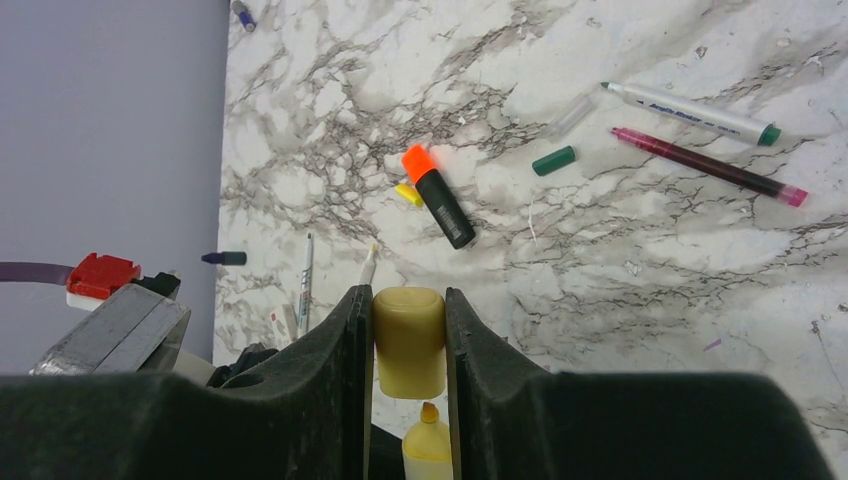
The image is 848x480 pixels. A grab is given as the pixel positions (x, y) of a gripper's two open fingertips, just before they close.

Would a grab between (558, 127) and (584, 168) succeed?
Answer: No

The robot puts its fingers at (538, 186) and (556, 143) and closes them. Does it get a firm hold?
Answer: No

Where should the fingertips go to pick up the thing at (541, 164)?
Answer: [[512, 175], [603, 144]]

